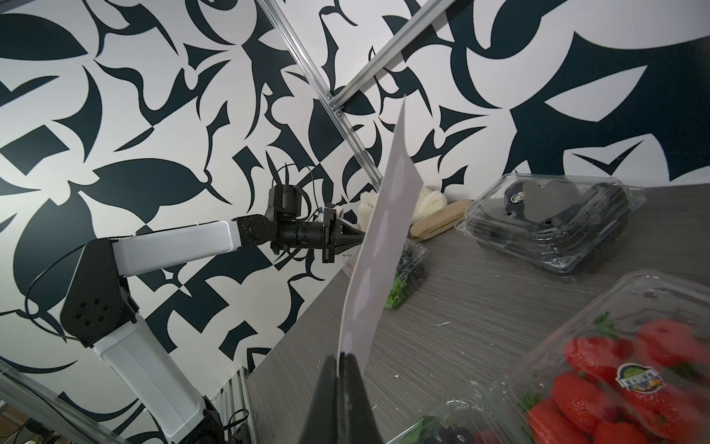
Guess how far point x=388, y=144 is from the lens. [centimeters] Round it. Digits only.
80

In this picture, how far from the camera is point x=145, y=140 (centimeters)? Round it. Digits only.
62

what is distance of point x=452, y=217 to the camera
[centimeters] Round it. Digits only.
60

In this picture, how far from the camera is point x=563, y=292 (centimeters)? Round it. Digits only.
35

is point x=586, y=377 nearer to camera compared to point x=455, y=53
Yes.

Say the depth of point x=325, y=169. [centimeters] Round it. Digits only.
85

